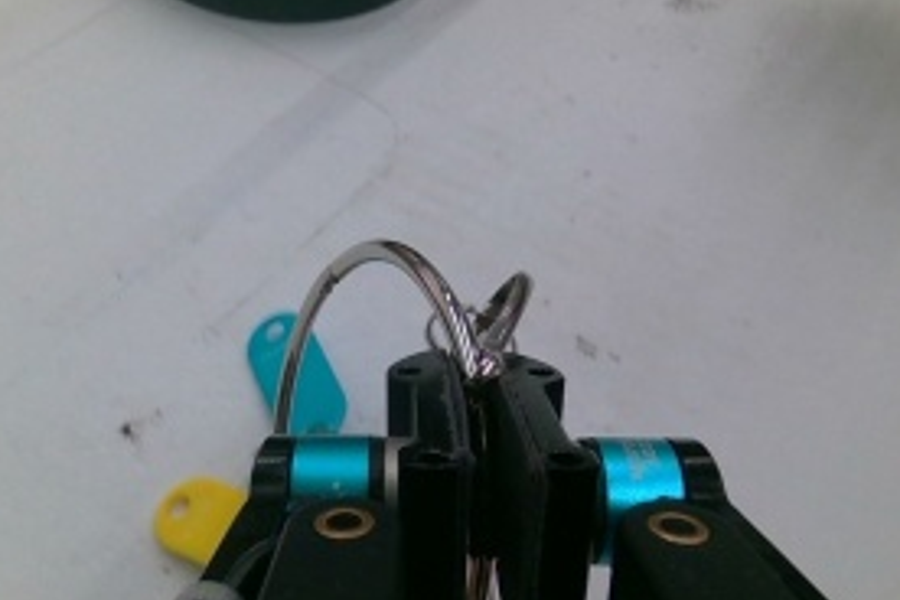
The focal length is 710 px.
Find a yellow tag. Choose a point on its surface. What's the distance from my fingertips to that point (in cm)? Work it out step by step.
Where the fingertips would meet: pixel (461, 425), depth ≈ 11.4 cm
Yellow tag: pixel (197, 513), depth ≈ 19.1 cm
Ahead = object depth - fingertip depth = 19.1 - 11.4 = 7.7 cm
Right of the fingertips ≈ -6.5 cm
Down from the fingertips ≈ 2.9 cm
Total distance = √(ahead² + right² + down²) = √(7.7² + (-6.5)² + 2.9²) = 10.5 cm
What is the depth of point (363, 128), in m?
0.28
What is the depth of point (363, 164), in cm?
27.0
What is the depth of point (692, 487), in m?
0.08
